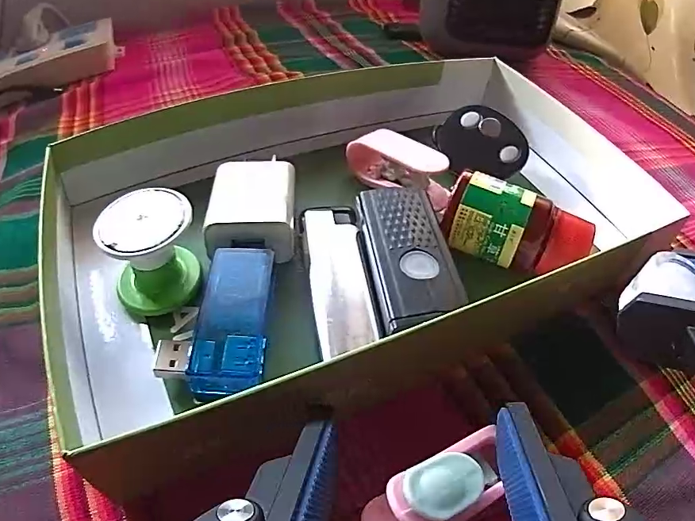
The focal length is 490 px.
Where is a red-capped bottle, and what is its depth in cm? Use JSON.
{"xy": [514, 220], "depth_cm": 17.3}
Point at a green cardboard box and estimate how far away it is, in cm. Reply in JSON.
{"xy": [336, 381], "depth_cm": 12.1}
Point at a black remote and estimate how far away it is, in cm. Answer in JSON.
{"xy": [406, 255], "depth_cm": 15.8}
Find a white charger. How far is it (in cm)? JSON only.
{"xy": [249, 209], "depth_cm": 16.4}
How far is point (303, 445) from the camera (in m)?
0.099
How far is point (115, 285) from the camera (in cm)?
15.8
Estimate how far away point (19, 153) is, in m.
0.204
